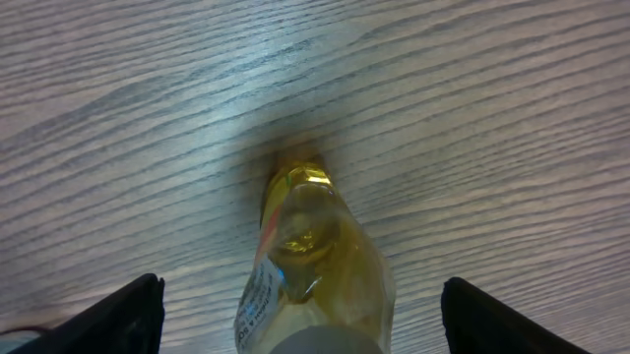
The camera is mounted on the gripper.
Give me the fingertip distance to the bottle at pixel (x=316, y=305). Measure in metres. 0.018 m
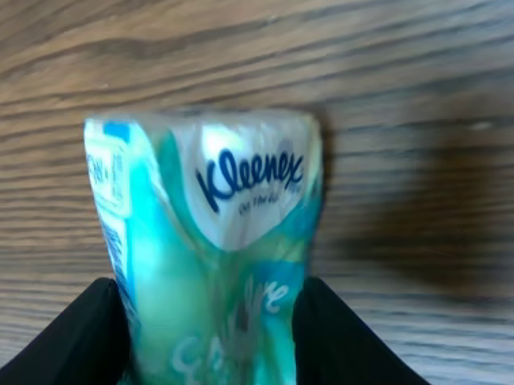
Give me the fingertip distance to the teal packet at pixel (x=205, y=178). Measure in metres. 0.034 m
